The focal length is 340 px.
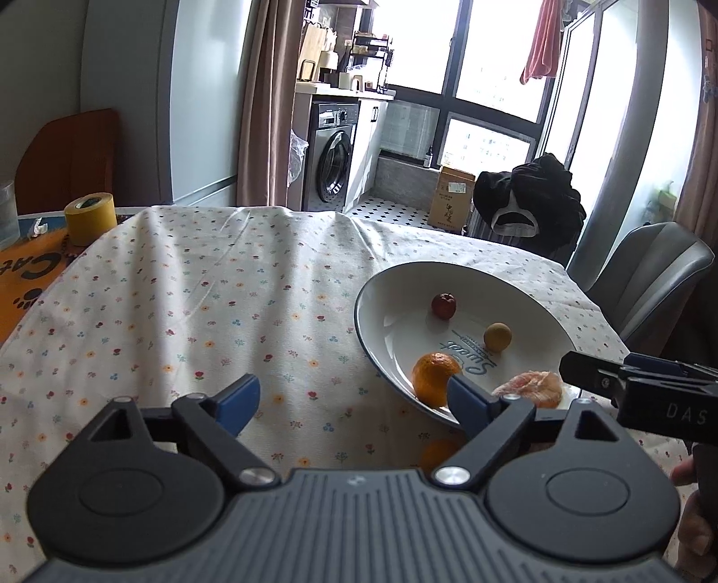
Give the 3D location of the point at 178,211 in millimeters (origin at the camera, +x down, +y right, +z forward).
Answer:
(-134, -268, 447)

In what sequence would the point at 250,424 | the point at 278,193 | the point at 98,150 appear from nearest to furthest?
the point at 250,424 < the point at 98,150 < the point at 278,193

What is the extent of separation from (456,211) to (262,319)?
7.610 ft

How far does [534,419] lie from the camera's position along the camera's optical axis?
83mm

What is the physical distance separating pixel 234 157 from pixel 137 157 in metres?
0.367

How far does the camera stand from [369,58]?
7.280ft

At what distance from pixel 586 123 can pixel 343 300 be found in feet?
6.229

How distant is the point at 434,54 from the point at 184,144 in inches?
93.11

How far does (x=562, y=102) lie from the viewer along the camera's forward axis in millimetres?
1727

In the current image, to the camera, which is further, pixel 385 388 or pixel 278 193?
pixel 278 193

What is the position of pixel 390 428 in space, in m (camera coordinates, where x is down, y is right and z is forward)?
(0.090, 0.025, 0.219)

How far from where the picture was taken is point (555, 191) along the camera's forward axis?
100.5 cm

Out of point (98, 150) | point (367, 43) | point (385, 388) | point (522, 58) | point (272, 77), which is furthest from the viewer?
point (367, 43)

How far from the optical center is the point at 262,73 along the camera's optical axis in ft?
3.028

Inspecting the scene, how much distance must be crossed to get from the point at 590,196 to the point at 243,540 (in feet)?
5.722

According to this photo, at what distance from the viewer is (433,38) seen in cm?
206.8

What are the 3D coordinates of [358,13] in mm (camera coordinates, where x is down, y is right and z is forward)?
(-2381, 39, 2017)

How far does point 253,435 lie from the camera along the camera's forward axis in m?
0.198

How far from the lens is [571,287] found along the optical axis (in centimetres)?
44.9

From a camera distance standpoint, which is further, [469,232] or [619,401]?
[469,232]

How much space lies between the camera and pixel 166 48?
0.580 meters

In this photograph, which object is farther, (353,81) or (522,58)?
(522,58)

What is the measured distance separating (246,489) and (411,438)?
0.179 metres
